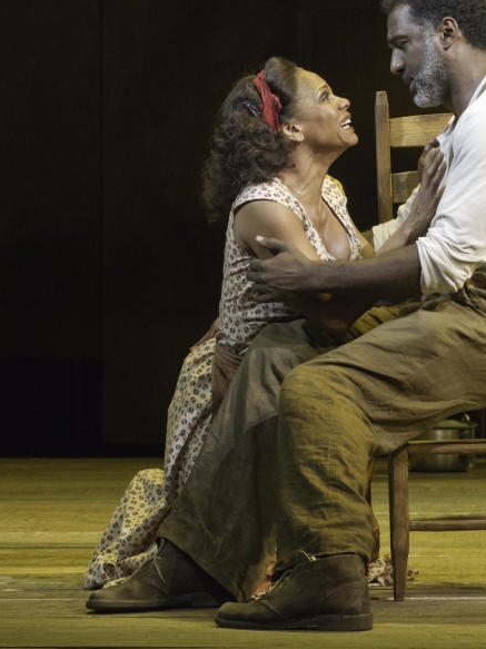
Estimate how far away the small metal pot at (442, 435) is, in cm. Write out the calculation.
Edge pixels: (410, 459), (471, 459)
True size ≈ 27.3 cm
Size in pixels = 471 - 410 = 61 px
Focal length ≈ 2740 px
Distance from the camera = focal length × true size / size in pixels = 2740 × 27.3 / 61 = 1226.3 cm
